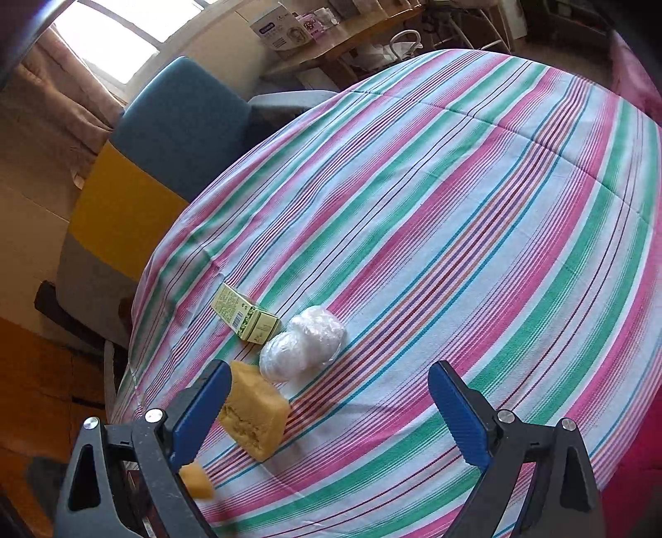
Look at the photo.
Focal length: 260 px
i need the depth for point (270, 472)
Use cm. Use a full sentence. The depth of point (270, 472) is 17.4cm.
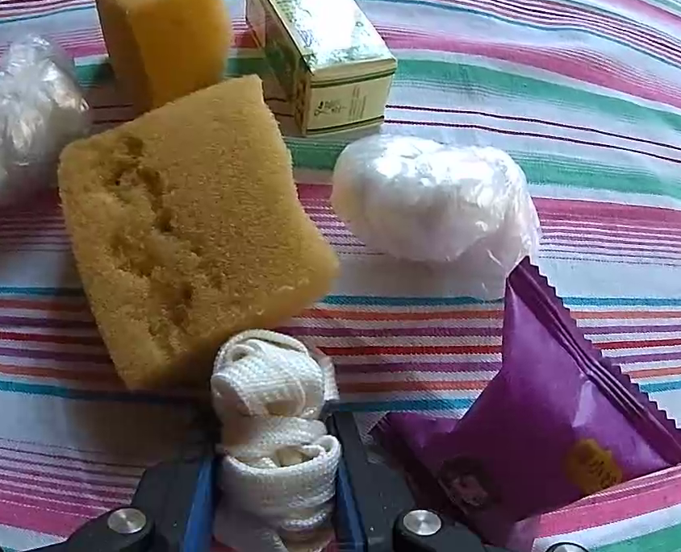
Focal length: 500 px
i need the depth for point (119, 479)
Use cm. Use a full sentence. The depth of point (119, 479) is 10.8cm.
